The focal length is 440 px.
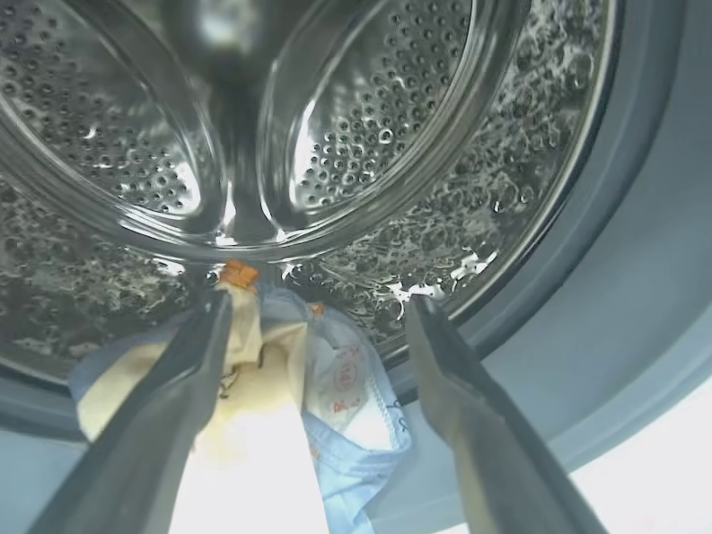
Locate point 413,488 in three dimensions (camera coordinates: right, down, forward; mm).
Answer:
(24, 93, 189)

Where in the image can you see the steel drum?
[117,148]

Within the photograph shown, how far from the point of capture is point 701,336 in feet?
0.40

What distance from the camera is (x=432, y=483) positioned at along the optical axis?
187 mm

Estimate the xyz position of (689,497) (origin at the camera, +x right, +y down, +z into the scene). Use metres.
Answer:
(0.144, 0.100, 0.196)

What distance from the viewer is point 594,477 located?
0.20 metres

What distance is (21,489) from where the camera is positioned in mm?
186

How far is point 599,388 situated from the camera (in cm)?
14.2

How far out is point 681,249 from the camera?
119mm

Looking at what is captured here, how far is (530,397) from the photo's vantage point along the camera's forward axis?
165mm

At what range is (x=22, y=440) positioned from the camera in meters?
0.20
